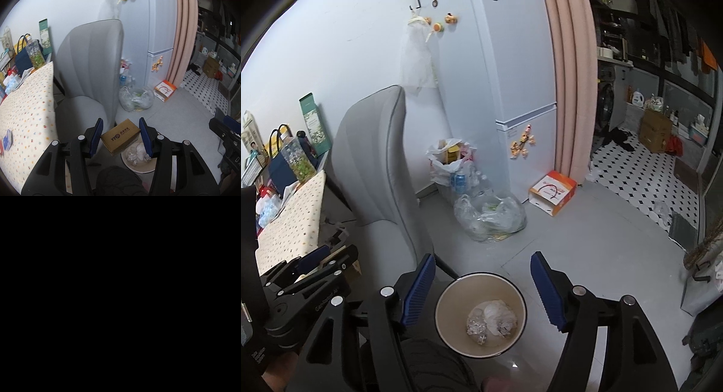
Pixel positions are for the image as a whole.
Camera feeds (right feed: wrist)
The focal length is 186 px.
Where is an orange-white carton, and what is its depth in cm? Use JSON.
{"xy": [553, 191], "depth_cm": 107.7}
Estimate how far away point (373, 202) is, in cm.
63.3
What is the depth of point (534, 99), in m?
0.780
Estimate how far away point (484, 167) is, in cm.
111.1
